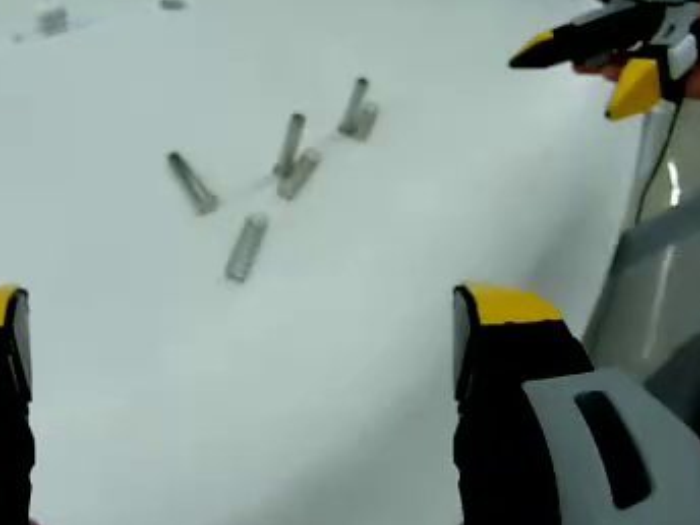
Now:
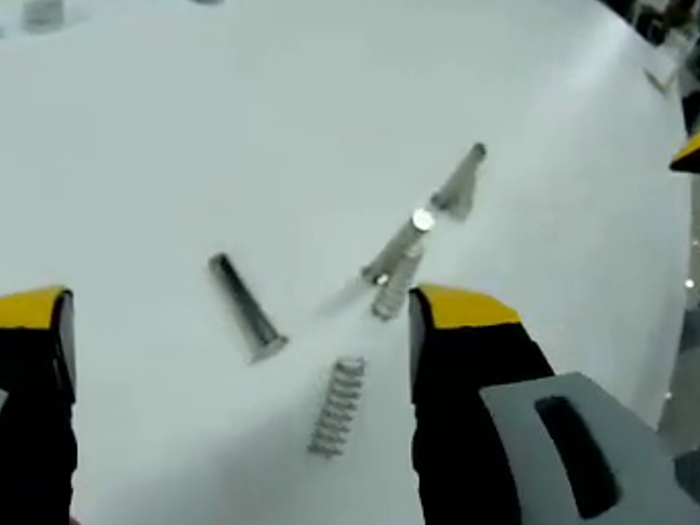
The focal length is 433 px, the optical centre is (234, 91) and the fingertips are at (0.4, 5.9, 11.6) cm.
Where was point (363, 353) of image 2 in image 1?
[266, 214]
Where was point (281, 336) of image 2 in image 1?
[215, 202]
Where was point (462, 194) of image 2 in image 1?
[361, 123]
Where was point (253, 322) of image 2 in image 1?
[195, 193]
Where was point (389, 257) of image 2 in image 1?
[287, 154]
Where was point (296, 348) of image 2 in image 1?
[224, 210]
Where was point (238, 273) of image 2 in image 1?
[185, 162]
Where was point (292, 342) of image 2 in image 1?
[222, 206]
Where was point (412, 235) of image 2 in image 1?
[296, 132]
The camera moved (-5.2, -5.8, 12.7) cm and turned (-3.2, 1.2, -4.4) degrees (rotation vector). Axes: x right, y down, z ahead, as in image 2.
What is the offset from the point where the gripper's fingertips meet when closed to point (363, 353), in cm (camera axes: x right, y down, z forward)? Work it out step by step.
Same point in image 1: (266, 214)
Lens distortion: too large to triangulate
Depth by eye ≈ 18.8 cm
Right of the camera ≈ 6.7 cm
Down from the camera ≈ 13.6 cm
From the fingertips = (right, down, depth) − fingertips = (6.7, 13.6, 18.8) − (0.4, 5.9, 11.6) = (6.3, 7.7, 7.2) cm
If I closed now, would that point be between the fingertips? no
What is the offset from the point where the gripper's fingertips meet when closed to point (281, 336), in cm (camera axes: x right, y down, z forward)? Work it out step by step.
Same point in image 1: (215, 202)
Lens distortion: too large to triangulate
Depth by eye ≈ 18.4 cm
Right of the camera ≈ 2.3 cm
Down from the camera ≈ 11.8 cm
From the fingertips = (right, down, depth) − fingertips = (2.3, 11.8, 18.4) − (0.4, 5.9, 11.6) = (1.9, 5.9, 6.8) cm
If I closed now, would that point be between the fingertips? no
